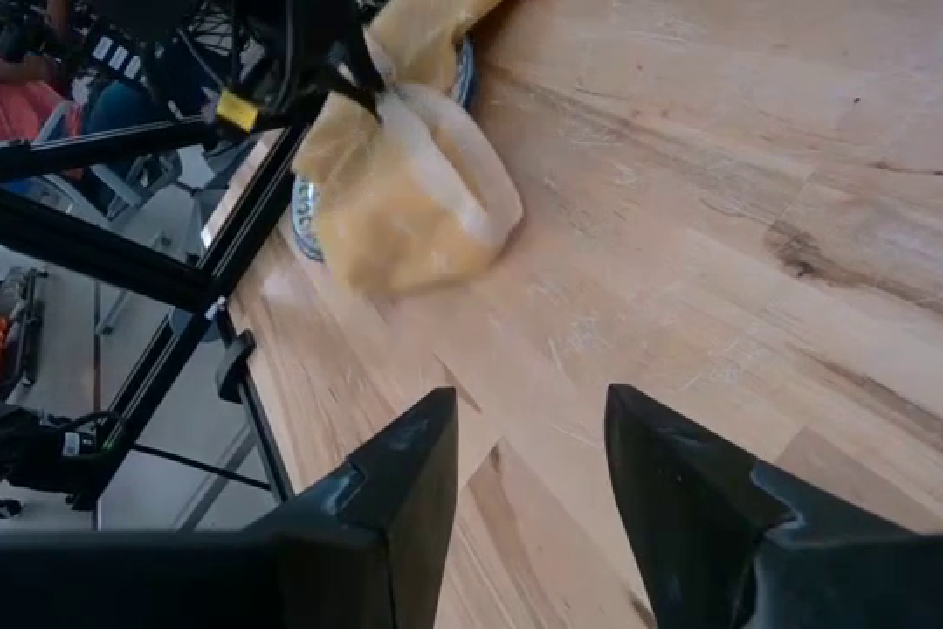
1. At which pixel can you see the bunched cloth, and how far away, in cm? Not visible? Then just say 'null'.
(409, 184), 33.4 centimetres
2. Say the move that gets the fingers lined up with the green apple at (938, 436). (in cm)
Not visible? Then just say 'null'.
null
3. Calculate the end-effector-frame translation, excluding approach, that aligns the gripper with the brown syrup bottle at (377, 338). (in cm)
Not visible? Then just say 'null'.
null
